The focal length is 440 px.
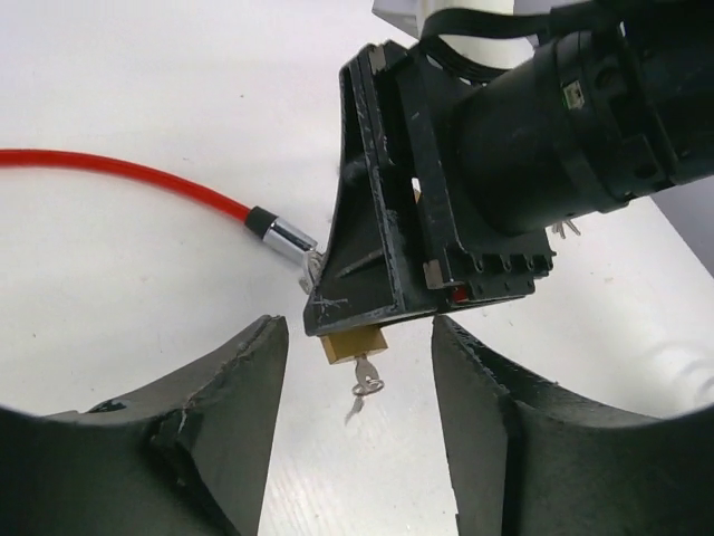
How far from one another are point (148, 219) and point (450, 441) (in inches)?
12.18

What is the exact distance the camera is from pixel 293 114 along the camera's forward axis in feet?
1.501

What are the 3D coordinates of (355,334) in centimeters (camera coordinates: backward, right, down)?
(-22.1, -0.1, 3.1)

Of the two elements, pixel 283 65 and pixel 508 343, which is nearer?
pixel 508 343

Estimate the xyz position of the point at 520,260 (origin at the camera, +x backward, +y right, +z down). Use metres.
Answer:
(-0.172, 0.064, -0.005)

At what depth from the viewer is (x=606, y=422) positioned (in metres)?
0.062

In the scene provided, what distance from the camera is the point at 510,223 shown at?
156 millimetres

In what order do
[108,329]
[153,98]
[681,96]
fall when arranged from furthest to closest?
[153,98] > [108,329] > [681,96]

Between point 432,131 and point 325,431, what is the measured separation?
24.0cm

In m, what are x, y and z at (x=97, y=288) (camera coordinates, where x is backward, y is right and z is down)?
(-0.308, -0.184, 0.011)

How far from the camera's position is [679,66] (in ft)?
0.348

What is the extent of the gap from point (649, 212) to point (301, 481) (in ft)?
1.972

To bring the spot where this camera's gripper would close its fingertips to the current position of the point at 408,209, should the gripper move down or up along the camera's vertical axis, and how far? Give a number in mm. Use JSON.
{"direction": "up", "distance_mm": 42}

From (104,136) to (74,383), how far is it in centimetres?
21.0

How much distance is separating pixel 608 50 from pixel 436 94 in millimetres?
55

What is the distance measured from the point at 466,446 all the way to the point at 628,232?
0.586 m

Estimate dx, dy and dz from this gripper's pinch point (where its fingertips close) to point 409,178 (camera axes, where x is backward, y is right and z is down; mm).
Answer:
(-16, 20, -54)

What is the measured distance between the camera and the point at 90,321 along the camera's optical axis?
0.297m

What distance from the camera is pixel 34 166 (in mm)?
332

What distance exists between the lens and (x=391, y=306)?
15.7 centimetres

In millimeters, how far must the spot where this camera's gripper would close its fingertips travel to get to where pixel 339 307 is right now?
46

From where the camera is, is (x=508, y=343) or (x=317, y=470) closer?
(x=317, y=470)

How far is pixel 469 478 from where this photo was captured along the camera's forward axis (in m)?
0.098

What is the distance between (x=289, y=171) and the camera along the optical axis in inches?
16.53

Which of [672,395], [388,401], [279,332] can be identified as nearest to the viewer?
[279,332]

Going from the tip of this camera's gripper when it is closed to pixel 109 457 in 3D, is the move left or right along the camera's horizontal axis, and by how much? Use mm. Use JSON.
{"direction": "left", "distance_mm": 28}

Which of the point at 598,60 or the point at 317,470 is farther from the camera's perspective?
the point at 317,470
